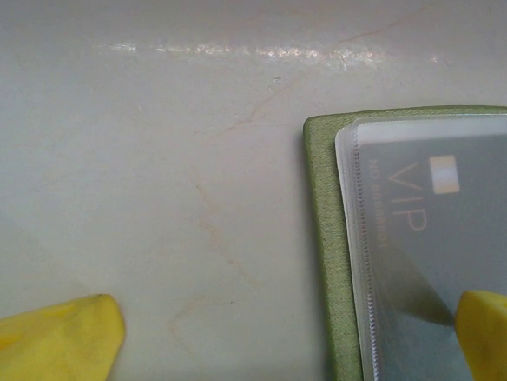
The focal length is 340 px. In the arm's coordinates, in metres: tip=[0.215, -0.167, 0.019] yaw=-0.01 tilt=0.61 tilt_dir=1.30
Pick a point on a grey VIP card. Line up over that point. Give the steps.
Grey VIP card: pixel (451, 227)
Going straight down, the gripper lands at: (279, 304)
Gap right in the picture: about 0.053 m
Gap up in the picture: about 0.023 m
Picture right, in the arm's axes = (cos(yaw), sin(yaw)) = (cos(-0.01), sin(-0.01)) = (1.000, -0.010)
Picture up, in the arm's axes = (-sin(yaw), cos(yaw)) = (0.010, 1.000)
Move = gap right * picture right + gap up * picture up = 0.053 * (1.000, -0.010) + 0.023 * (0.010, 1.000) = (0.053, 0.022) m
New position = tip + move = (0.215, -0.167) + (0.053, 0.022) = (0.268, -0.145) m
Distance to move = sqrt(0.053^2 + 0.022^2) = 0.057 m
Lined up before moving (within 0.02 m)? 0.057 >= 0.02, so no
